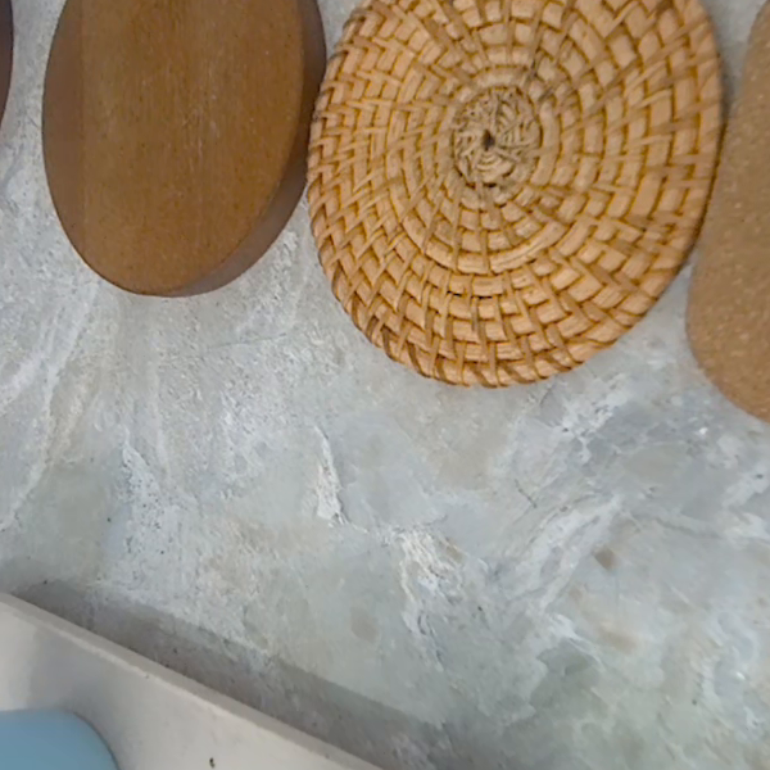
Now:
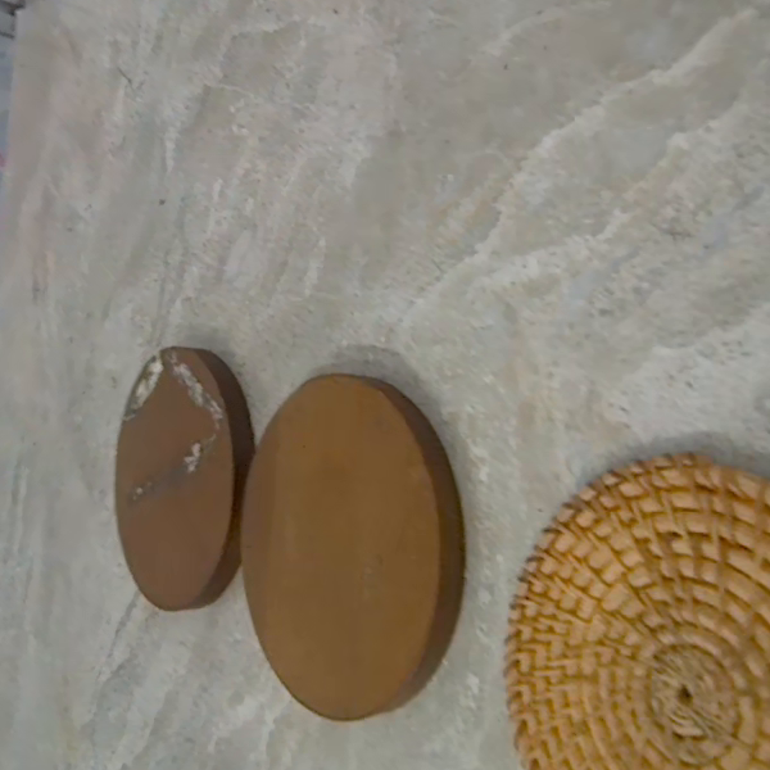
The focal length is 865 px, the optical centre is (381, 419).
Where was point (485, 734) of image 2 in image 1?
[304, 287]
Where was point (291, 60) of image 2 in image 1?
out of view
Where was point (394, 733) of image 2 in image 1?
[202, 327]
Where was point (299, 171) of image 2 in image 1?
out of view
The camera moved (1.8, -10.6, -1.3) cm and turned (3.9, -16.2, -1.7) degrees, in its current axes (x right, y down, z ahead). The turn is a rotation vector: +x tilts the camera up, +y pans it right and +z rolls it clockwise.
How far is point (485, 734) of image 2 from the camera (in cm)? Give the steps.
Match in image 1: (304, 287)
Lens distortion: small, but non-square pixels can throw off triangulation
Depth ≈ 25.5 cm
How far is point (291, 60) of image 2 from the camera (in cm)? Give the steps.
Match in image 1: out of view, so can't triangulate
Depth ≈ 34.5 cm
